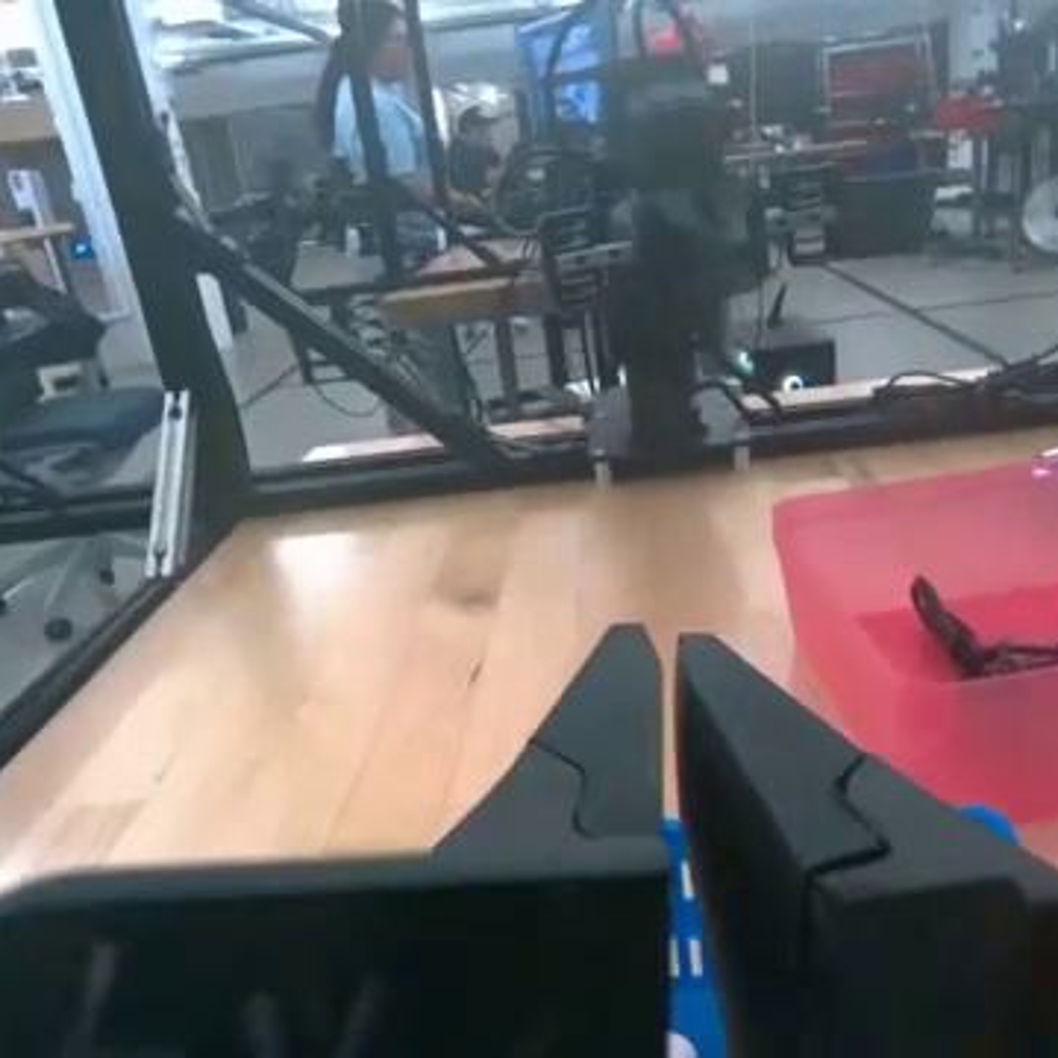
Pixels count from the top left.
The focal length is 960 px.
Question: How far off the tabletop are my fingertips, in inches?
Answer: The drop is 7.4 in.

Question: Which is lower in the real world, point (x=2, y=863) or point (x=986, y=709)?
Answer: Point (x=2, y=863) is lower.

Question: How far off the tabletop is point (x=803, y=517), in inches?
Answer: It's 2.4 in up.

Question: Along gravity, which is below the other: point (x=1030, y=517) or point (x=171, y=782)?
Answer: Point (x=171, y=782) is lower.

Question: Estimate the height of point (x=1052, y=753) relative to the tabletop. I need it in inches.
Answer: Its height is 1.3 in.

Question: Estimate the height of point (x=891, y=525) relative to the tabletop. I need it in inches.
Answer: It's 1.9 in up.

